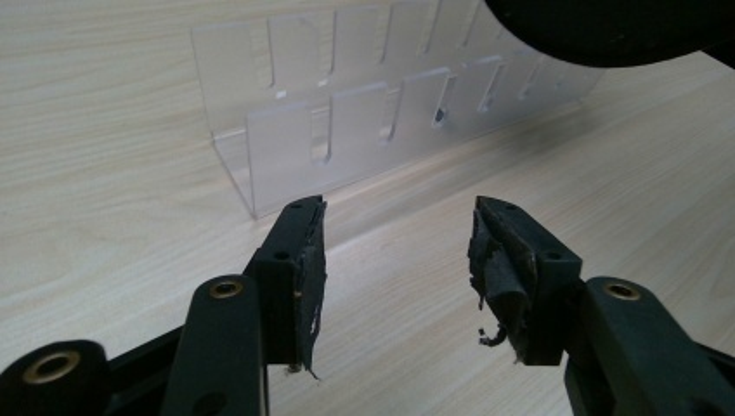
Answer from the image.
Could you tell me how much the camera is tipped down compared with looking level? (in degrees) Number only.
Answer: 51
